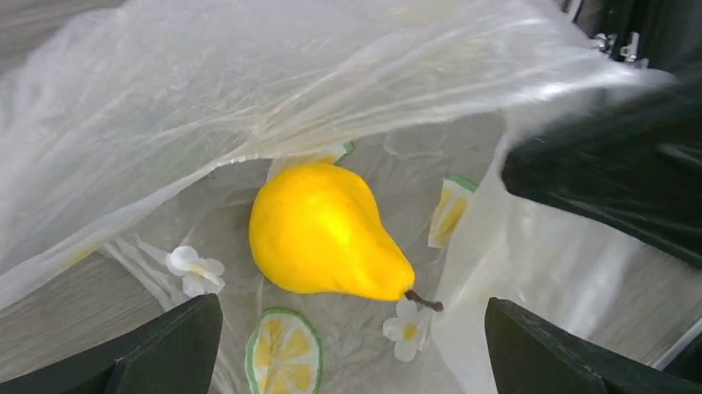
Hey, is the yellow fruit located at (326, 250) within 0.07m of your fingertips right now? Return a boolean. False
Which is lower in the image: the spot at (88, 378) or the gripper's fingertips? The spot at (88, 378)
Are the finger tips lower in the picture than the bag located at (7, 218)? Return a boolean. True
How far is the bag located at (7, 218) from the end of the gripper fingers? 0.200m
